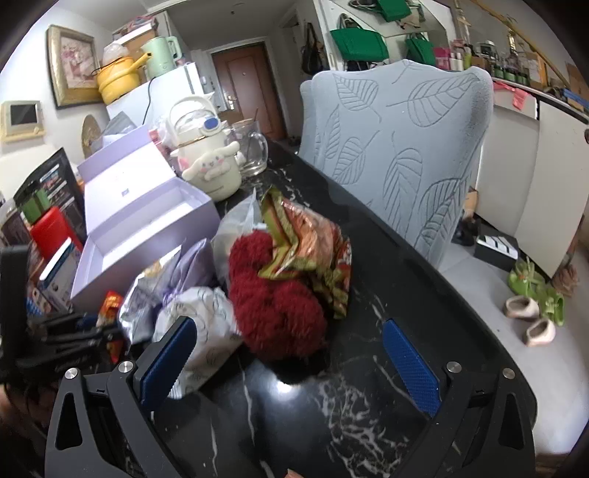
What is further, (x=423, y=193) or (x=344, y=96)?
(x=344, y=96)

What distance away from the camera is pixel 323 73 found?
1.363 ft

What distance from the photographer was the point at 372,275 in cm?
19.2

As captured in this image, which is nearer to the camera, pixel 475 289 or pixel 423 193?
pixel 423 193

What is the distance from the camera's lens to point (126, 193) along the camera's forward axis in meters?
0.367

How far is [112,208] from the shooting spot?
1.131 feet

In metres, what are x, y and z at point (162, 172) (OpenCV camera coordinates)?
(-0.267, -0.165, 0.400)

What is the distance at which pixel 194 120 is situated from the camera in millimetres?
295

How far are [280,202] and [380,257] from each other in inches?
4.45

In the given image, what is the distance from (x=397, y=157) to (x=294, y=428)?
1.200 feet

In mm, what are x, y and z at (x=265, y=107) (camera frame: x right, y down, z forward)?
(-419, -2476, 3335)

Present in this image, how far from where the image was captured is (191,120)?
295 millimetres

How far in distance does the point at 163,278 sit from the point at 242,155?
0.987 ft

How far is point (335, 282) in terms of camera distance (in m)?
0.164

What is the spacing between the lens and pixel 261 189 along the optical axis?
383 mm

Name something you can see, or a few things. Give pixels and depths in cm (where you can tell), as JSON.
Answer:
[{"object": "crinkled snack bag", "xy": [309, 250], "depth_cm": 13.7}, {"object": "chair", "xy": [398, 147], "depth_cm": 30.4}, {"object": "table", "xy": [372, 405], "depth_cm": 11.1}, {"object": "glass mug", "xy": [252, 153]}]

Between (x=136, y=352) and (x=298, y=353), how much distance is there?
16.8 centimetres

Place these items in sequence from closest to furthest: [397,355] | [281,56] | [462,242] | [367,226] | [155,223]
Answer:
[397,355] → [367,226] → [155,223] → [462,242] → [281,56]
